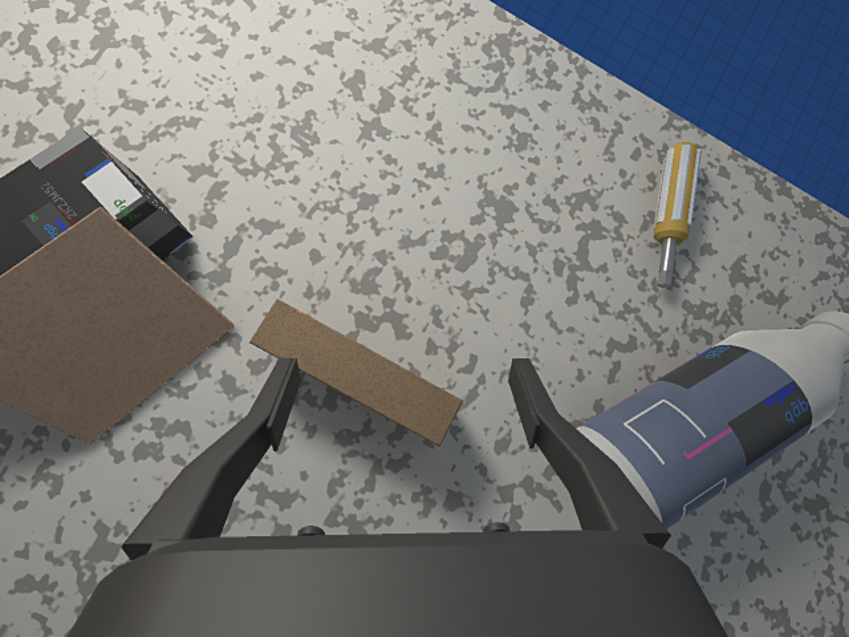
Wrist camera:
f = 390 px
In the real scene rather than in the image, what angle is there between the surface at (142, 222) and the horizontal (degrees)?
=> 90
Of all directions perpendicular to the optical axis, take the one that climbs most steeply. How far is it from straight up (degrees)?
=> 79
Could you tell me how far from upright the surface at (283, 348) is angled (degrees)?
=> 90
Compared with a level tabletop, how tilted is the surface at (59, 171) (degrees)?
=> 0
